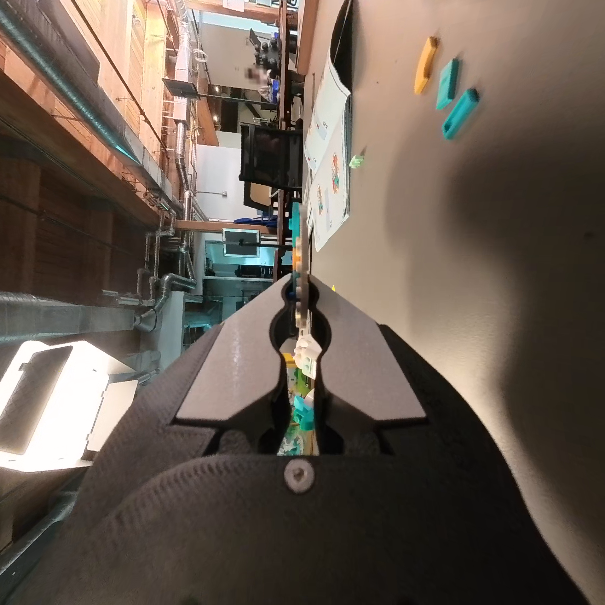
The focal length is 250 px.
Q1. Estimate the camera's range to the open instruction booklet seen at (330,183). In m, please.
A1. Depth: 0.318 m.

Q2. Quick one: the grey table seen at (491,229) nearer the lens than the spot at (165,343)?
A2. yep

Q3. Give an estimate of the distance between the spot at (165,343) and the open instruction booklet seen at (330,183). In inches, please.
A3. The distance is about 212.5 in.

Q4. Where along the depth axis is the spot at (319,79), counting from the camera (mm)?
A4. The depth is 462 mm.

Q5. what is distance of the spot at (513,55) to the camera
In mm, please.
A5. The spot at (513,55) sits about 85 mm away.

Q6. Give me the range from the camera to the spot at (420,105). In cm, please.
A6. That's 13.8 cm.

